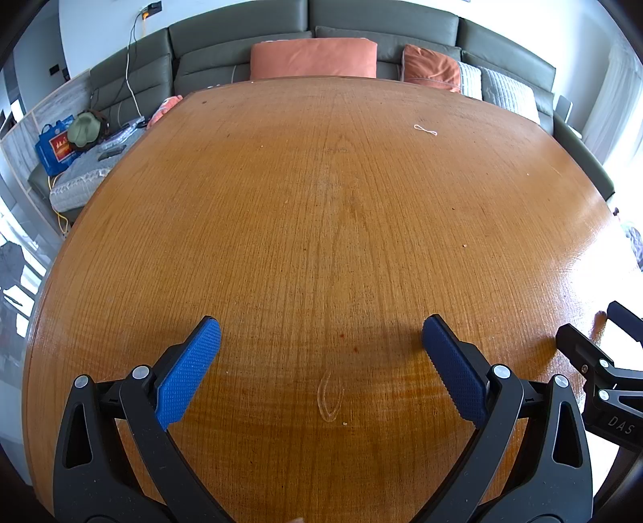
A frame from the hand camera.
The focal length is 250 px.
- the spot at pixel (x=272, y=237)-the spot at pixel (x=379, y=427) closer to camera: The spot at pixel (x=379, y=427).
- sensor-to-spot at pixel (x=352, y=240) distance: 14.6 centimeters.
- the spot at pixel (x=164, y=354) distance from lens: 7.4 centimeters.
